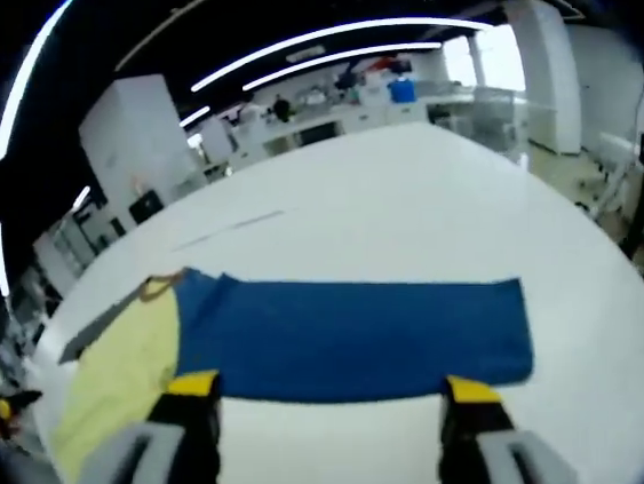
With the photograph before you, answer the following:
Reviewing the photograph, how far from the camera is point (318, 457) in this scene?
10.2 cm

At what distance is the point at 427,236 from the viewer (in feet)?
0.802

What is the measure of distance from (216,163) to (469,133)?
2.582 meters

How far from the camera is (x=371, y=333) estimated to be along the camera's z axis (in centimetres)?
17.0

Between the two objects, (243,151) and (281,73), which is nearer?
(243,151)

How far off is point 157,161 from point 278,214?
2.803m

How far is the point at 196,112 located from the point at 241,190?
17.528 feet

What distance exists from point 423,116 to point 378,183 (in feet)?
6.830

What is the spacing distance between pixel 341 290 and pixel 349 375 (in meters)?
0.088

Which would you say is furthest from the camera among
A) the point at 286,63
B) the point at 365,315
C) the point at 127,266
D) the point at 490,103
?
the point at 286,63

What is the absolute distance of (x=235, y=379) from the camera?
167mm

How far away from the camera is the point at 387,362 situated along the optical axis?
0.478ft

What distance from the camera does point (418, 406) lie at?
112 mm

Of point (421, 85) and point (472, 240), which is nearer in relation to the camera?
point (472, 240)

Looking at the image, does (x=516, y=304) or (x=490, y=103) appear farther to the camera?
(x=490, y=103)

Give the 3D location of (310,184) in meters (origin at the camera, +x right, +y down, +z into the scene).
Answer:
(-0.024, -0.122, 0.502)

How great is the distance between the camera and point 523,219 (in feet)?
0.697

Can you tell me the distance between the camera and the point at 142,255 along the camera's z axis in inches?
22.78

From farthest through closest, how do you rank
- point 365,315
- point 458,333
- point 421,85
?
point 421,85, point 365,315, point 458,333

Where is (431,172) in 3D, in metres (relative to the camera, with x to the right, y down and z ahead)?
(0.193, -0.128, 0.383)

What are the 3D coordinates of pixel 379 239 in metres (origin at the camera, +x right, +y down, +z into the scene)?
(0.065, -0.003, 0.266)

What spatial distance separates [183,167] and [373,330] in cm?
287.4

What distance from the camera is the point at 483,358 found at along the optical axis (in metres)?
0.119
